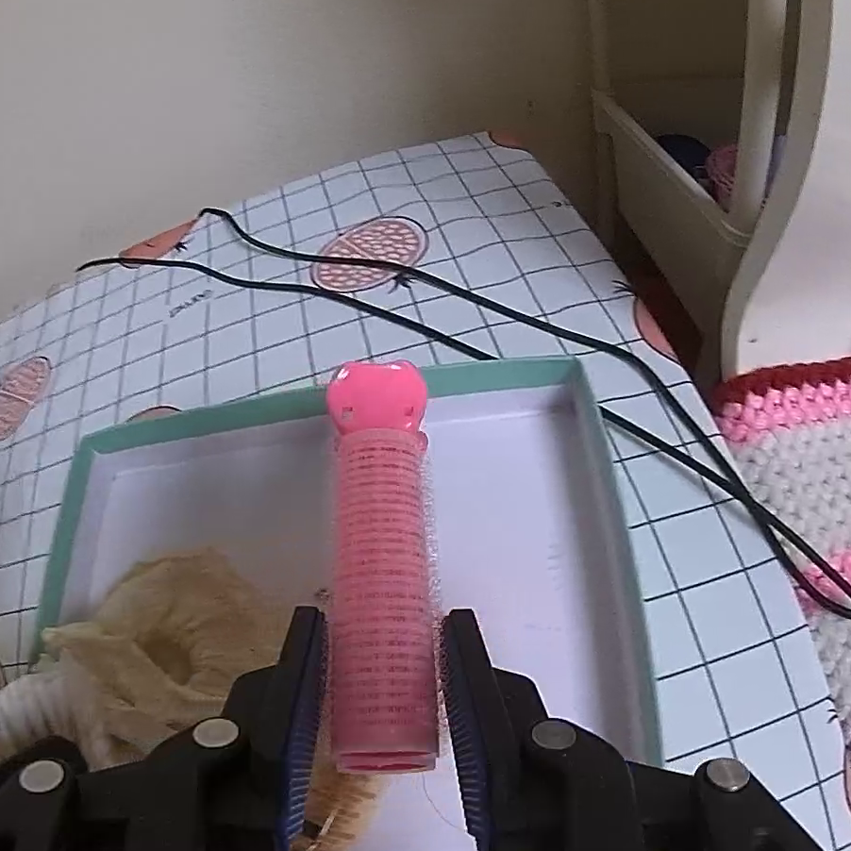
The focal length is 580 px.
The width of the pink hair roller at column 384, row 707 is 2 cm.
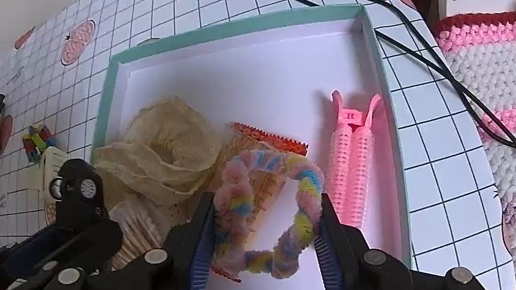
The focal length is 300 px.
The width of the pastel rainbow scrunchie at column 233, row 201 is 4 cm.
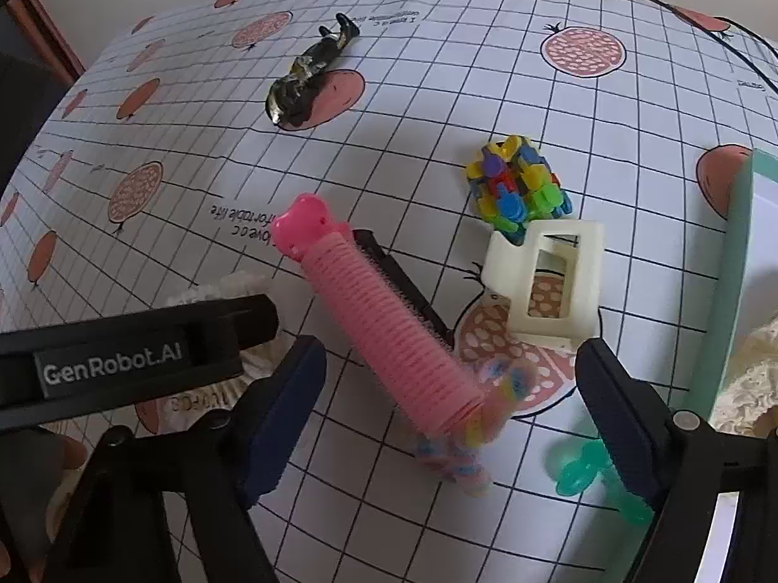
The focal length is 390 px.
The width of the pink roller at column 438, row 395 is 2 cm.
